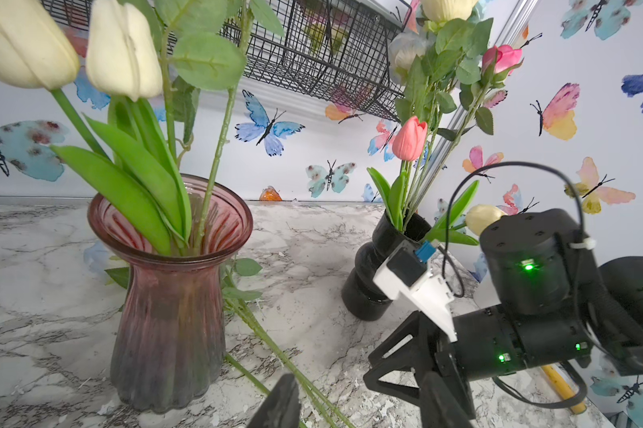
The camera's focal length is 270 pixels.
Pushing the black vase at [365, 300] over toward the cream tulip at [122, 60]: left or right, camera view?
Left.
In a mirrored copy of the camera image, which side of the black vase at [365, 300] would the cream tulip at [122, 60] appear on: right or left?
Right.
If someone wrongly assumed the black vase at [365, 300] and the cream tulip at [122, 60] were equally far from the camera, would they underestimate or overestimate how big the black vase at [365, 300] is compared with the cream tulip at [122, 60]?
Underestimate.
